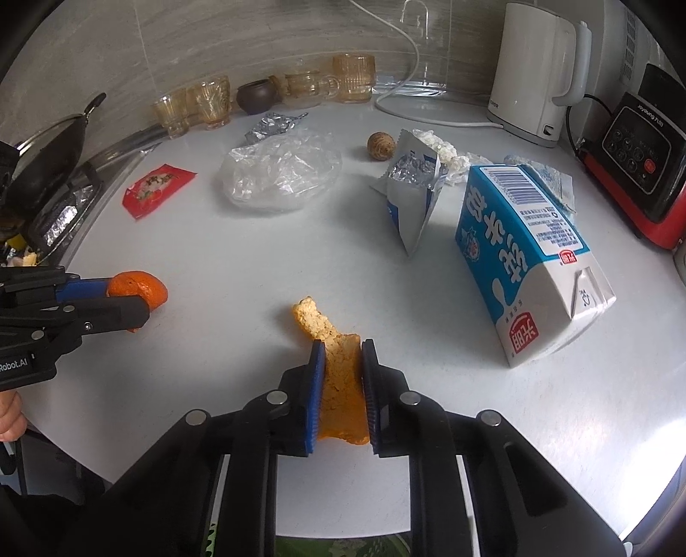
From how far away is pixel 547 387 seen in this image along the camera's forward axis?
11.4 cm

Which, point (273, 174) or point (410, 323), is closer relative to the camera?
point (410, 323)

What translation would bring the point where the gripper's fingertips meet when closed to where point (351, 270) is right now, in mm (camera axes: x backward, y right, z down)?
(-42, 5, -44)

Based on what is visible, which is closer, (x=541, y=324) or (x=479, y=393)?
(x=541, y=324)

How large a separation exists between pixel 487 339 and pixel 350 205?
145mm

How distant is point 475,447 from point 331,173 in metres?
0.216

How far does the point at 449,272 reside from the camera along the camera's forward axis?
16.6 cm

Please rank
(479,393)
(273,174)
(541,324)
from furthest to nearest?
(273,174) > (479,393) > (541,324)

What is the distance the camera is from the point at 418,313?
0.151 meters

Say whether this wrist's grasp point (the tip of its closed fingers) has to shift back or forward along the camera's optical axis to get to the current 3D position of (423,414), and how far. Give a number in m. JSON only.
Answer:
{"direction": "back", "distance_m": 0.059}

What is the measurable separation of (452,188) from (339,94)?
0.990 feet

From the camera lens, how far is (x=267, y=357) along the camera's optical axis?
140 millimetres

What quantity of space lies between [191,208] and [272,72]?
13.80 inches

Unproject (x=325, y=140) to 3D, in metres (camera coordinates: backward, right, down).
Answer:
(-0.241, -0.017, -0.143)

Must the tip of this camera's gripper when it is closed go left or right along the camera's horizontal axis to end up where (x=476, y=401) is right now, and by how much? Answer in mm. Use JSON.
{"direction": "right", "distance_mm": 71}

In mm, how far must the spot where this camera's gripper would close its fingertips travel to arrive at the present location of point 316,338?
17

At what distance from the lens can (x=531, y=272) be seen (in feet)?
0.321

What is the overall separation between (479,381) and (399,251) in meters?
0.100

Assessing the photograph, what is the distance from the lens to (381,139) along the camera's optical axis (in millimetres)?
233

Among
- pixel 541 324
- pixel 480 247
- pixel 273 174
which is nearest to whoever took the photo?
pixel 541 324

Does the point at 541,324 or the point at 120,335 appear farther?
the point at 120,335

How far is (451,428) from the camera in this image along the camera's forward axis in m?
0.069

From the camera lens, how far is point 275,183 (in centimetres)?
19.5

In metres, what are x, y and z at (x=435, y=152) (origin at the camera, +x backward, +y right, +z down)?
(-0.174, 0.070, -0.098)

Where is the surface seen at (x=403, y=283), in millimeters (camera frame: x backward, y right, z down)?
(-163, 38, 1)

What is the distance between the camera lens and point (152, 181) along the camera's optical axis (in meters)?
0.266

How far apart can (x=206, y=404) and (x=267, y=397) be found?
0.075 m
